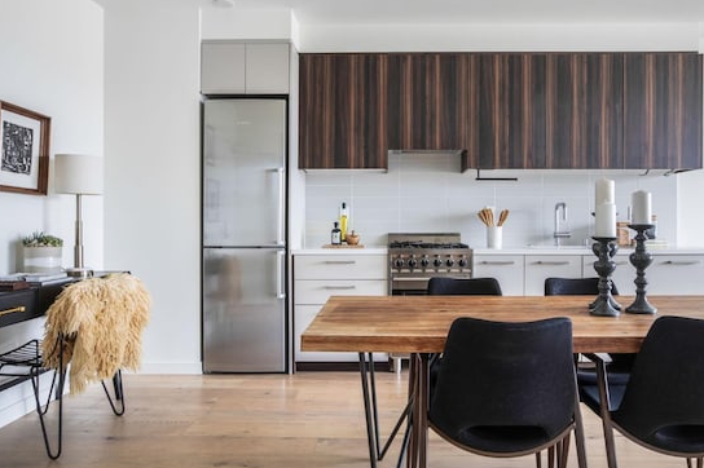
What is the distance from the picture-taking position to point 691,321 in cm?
152

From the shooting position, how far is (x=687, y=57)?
4.05 meters

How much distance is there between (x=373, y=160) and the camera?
13.7 ft

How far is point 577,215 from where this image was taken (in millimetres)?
4516

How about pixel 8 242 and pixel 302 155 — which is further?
pixel 302 155

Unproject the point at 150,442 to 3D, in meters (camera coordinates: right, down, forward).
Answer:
(-1.02, 1.06, 2.73)

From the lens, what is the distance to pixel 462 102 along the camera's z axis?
13.6ft

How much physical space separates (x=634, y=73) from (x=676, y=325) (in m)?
3.20

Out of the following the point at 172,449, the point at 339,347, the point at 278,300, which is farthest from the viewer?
the point at 278,300

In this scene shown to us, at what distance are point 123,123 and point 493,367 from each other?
349 centimetres

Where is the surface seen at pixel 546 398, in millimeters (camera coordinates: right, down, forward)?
(589, 499, 1599)

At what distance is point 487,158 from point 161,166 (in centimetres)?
249

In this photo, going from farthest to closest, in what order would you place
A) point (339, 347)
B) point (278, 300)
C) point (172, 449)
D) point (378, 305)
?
1. point (278, 300)
2. point (172, 449)
3. point (378, 305)
4. point (339, 347)

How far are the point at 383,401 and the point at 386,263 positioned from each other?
3.55 ft

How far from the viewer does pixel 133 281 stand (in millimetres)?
2886

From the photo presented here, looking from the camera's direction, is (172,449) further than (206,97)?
No

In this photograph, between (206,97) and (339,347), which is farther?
(206,97)

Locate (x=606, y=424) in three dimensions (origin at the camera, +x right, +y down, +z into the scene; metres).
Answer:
(0.84, 0.63, 1.74)

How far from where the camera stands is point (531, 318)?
1.93 m

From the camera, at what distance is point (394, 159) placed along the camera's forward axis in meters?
4.58

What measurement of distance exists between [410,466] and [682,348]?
3.94 feet

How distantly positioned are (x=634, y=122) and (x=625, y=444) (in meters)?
2.53

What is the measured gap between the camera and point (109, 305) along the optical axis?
2.64 m
